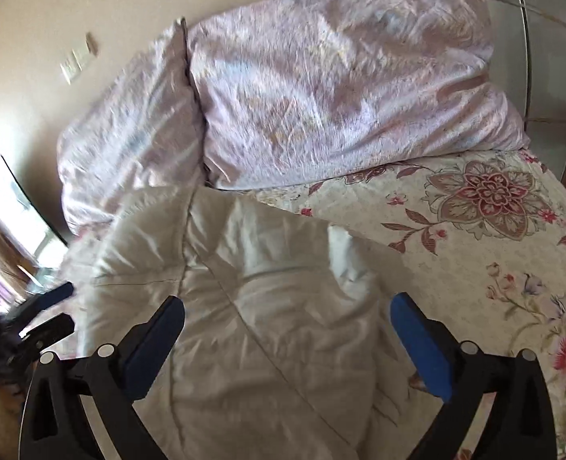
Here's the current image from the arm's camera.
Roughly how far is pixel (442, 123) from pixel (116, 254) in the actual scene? 42.7 cm.
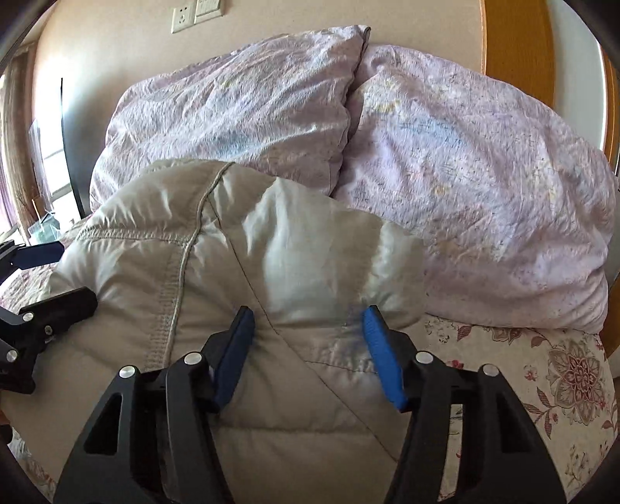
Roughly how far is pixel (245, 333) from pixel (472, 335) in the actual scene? 25.3 cm.
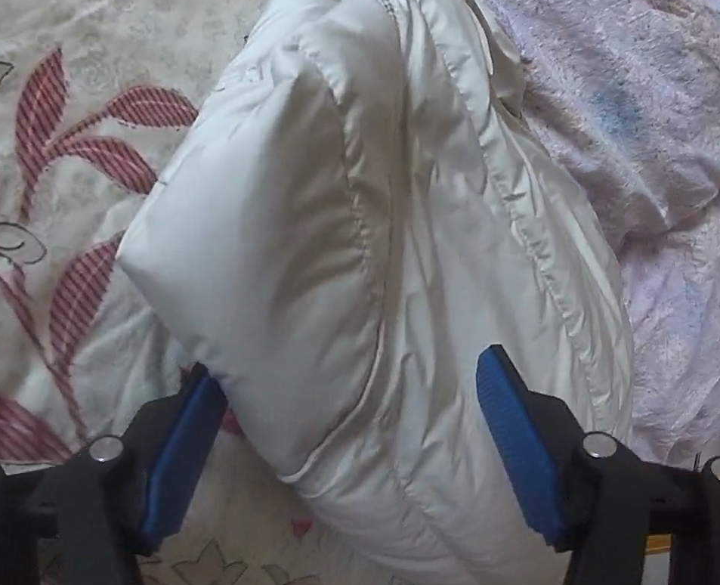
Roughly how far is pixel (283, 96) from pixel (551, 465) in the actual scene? 9.4 cm.
